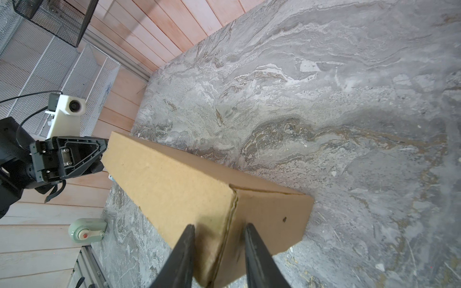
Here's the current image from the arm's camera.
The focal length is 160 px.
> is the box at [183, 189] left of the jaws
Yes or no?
Yes
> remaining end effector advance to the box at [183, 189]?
Approximately 1.0 inches.
